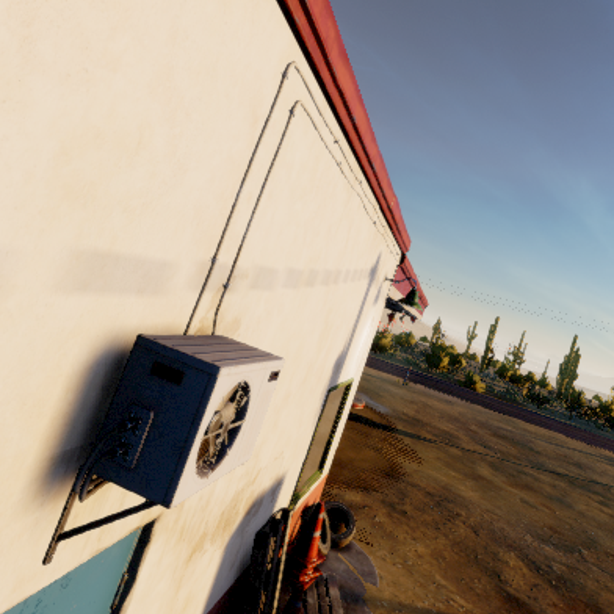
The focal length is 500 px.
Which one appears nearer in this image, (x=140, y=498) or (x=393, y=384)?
(x=140, y=498)

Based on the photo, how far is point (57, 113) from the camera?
1.41m

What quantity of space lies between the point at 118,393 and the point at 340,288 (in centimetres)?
340

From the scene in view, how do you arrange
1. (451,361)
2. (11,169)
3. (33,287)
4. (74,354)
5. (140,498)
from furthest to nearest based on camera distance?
(451,361), (140,498), (74,354), (33,287), (11,169)

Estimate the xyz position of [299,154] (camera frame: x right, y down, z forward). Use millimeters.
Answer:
(-33, -948, 3025)

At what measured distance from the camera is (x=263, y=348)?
3666 millimetres

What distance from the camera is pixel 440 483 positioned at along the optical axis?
525 inches

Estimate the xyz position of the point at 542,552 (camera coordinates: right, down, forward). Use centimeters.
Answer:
(505, 515, 1068)

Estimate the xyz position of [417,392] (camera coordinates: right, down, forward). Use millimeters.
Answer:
(6042, 4457, 26934)

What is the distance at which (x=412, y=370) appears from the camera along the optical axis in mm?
37837

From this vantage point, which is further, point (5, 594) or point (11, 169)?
point (5, 594)

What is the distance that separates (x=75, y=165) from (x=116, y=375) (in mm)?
909

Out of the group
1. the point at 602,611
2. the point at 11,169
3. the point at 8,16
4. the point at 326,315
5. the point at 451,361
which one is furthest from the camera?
the point at 451,361

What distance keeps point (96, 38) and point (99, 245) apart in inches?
25.5

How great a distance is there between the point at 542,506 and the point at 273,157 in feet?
48.2

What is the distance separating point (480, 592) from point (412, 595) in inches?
58.5

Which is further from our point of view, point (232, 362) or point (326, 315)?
point (326, 315)

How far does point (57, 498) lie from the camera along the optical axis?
2.09 m

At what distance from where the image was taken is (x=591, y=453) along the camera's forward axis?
24.5 metres

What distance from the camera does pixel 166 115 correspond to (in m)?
1.81

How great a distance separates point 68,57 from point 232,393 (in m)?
1.45

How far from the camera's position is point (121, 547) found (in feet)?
9.51

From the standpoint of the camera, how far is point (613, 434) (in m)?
37.0
